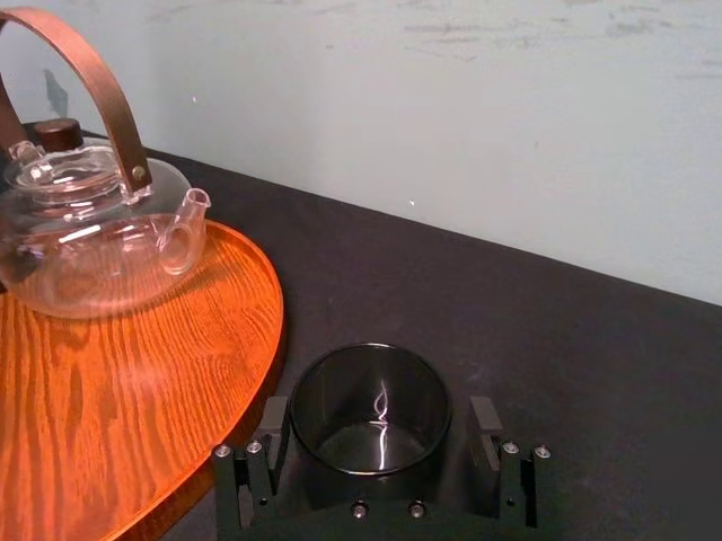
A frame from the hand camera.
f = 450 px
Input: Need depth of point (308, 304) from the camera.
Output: 33.8 centimetres.
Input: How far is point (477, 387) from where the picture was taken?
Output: 26.8 centimetres.
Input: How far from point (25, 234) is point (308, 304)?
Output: 19.2 centimetres.
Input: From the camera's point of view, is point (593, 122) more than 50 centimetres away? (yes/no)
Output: No.
